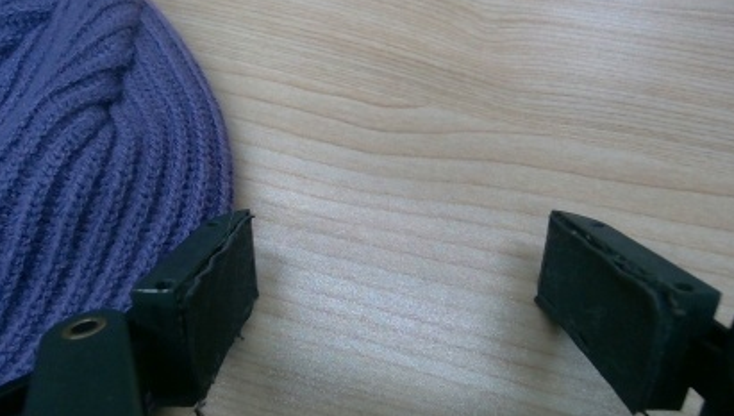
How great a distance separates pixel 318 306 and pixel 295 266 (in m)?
0.014

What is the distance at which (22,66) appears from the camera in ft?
0.382

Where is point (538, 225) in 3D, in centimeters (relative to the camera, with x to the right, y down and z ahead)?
(5.3, 0.6, 12.0)

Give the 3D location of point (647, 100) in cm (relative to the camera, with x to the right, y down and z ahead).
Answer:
(9.7, -3.7, 13.4)

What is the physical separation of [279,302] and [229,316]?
3.2 cm

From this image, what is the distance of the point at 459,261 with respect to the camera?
0.116m

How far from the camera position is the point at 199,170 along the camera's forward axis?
116 mm

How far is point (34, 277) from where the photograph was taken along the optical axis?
0.299 feet

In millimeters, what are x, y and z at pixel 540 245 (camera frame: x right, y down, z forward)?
(53, 11, 118)

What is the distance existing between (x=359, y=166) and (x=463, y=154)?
0.112 feet

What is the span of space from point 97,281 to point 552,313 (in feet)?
0.356

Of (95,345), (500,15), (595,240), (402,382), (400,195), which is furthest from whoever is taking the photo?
(500,15)

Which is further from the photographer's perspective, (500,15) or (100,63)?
(500,15)

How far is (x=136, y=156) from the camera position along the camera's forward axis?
112 mm

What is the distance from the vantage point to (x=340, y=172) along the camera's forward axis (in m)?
0.126

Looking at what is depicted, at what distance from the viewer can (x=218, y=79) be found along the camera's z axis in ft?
0.450

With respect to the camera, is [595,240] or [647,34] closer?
[595,240]

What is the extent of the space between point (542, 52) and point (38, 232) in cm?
16.4

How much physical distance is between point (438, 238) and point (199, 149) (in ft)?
0.257

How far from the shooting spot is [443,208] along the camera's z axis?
12.2 cm

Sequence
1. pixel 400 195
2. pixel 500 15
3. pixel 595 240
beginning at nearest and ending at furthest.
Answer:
pixel 595 240 < pixel 400 195 < pixel 500 15

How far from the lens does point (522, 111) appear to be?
0.133 m
